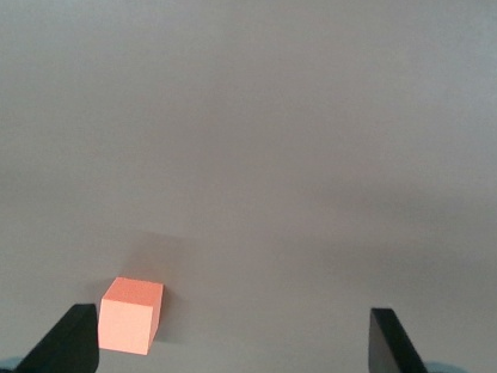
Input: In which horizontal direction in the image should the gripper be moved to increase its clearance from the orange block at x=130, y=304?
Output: right
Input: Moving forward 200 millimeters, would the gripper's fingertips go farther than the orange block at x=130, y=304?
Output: nope
